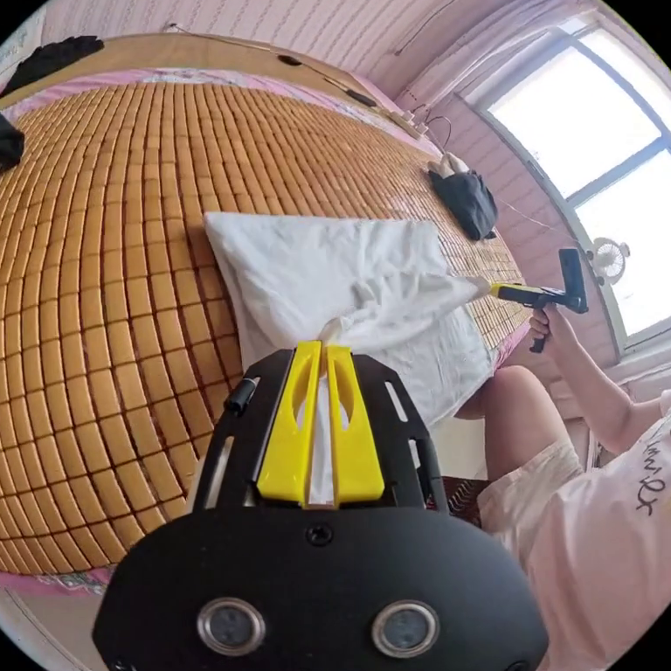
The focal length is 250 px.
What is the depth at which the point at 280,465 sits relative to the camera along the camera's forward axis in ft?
0.211

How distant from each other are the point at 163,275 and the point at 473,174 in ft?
3.207

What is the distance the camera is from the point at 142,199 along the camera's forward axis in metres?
0.224

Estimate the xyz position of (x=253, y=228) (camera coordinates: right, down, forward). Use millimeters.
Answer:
(-102, -135, 283)

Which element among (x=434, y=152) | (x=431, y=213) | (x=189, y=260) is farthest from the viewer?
(x=434, y=152)

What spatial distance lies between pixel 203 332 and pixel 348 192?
38.2cm

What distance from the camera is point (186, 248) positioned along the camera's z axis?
237mm

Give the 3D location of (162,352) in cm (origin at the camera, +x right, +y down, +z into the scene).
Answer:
(-16.1, 1.5, 19.4)

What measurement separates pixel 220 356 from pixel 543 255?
1.861 metres

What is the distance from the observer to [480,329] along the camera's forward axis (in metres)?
0.514

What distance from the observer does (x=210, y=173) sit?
0.291 meters

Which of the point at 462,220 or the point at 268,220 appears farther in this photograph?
the point at 462,220

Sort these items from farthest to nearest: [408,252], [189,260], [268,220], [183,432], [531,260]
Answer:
[531,260] → [408,252] → [268,220] → [189,260] → [183,432]

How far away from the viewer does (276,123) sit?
0.414 meters

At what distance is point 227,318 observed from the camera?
23.9 centimetres

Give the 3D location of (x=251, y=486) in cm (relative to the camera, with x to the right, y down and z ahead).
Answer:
(-2.3, 4.2, 5.9)

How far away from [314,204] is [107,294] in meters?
0.325

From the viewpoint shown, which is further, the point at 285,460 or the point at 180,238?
the point at 180,238

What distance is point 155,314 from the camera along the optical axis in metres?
0.200

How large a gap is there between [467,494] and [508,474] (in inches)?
4.56

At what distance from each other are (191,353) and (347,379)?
0.178m

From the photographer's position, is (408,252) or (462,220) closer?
(408,252)

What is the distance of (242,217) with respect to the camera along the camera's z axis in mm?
278
